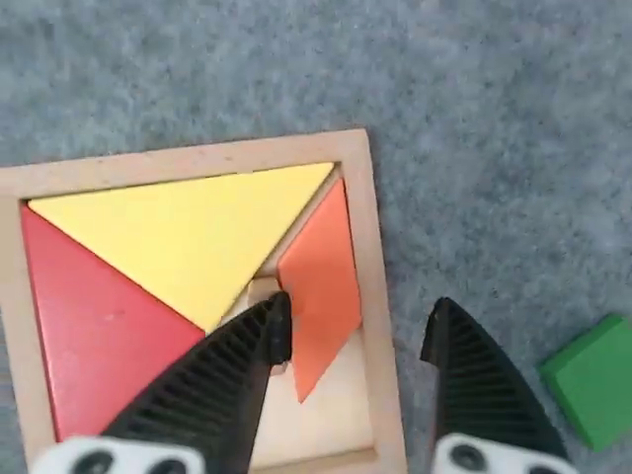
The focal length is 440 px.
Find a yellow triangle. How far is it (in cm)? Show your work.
Position in the image: (189, 238)
Opposite edges: (180, 181), (198, 326)
Size in the image = √((198 − 180)² + (326 − 181)²) = 146 px
True size ≈ 4.7 cm
Distance = focal length × true size ÷ size in the image = 440 × 4.7 ÷ 146 = 14.2 cm
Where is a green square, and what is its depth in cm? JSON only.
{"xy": [592, 379], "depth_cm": 16.1}
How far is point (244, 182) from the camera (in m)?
0.15
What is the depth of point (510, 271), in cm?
16.8
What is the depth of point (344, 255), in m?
0.15
